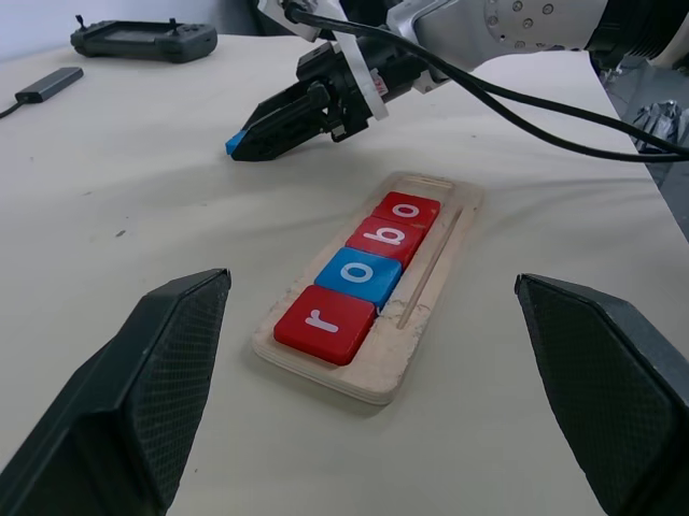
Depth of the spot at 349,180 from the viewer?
0.302 m

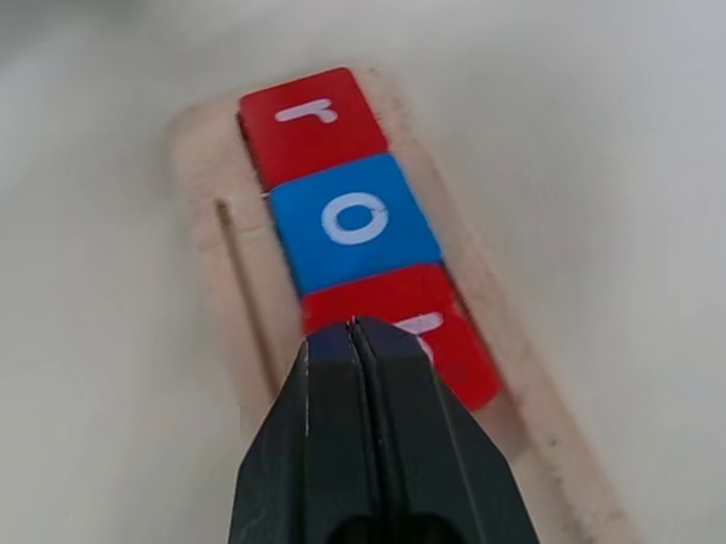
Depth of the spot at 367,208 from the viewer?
0.131 m

